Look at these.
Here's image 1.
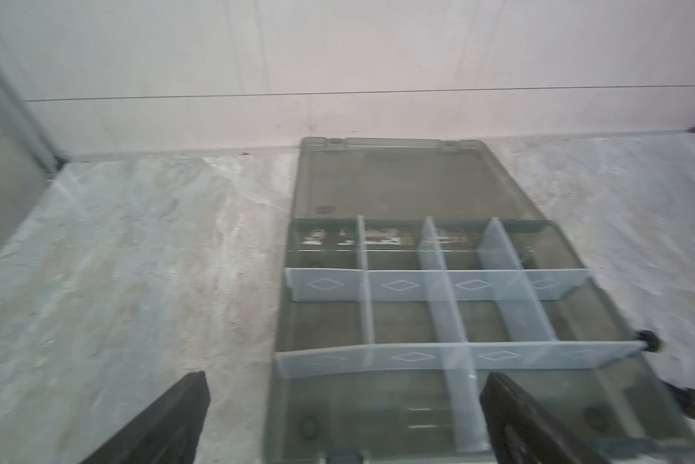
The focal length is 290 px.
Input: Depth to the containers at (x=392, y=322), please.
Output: About 0.294 metres.
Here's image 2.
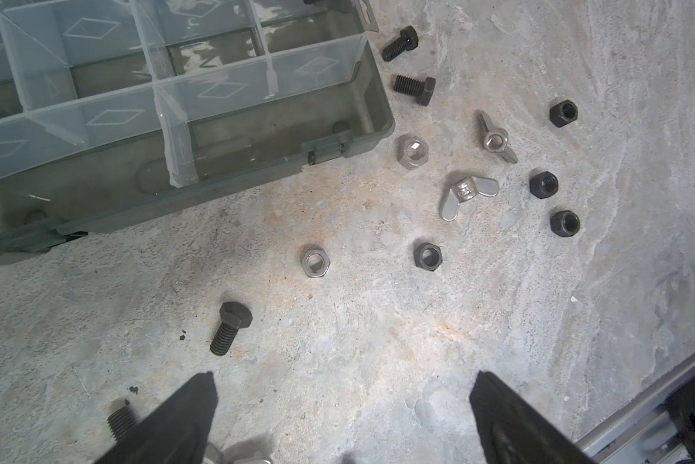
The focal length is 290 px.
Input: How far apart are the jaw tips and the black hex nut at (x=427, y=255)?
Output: Looks like 0.181 metres.
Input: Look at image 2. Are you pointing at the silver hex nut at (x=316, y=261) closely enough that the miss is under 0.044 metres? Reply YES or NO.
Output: NO
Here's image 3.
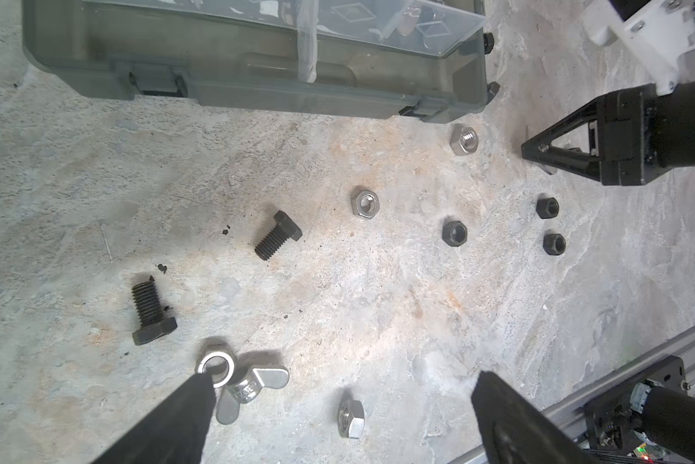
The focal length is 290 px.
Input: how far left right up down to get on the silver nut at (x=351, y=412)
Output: Roughly 0.007 metres right and 0.140 metres down.
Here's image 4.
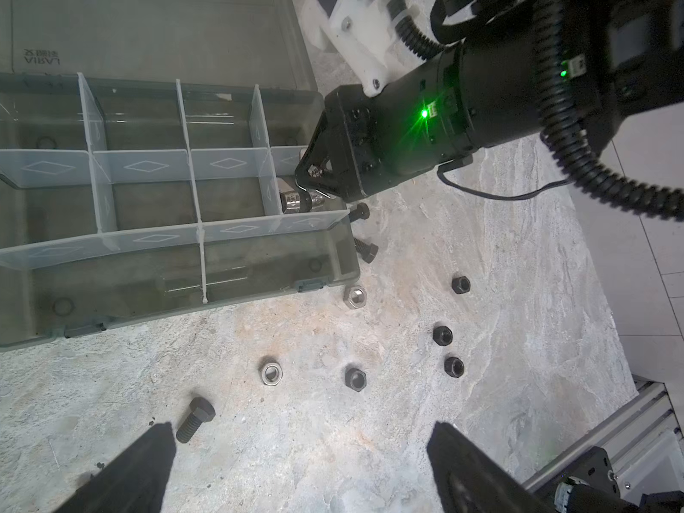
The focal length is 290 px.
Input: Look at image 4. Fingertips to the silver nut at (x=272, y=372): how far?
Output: About 0.211 metres.
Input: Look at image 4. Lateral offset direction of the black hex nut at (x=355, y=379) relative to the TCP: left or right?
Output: That's right.
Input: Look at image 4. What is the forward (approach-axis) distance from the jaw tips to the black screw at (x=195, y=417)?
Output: Roughly 0.115 metres.
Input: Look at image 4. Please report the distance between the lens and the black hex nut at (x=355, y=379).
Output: About 0.322 metres.
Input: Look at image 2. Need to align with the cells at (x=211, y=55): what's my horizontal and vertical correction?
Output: Adjust 0.110 metres left and 0.092 metres up.
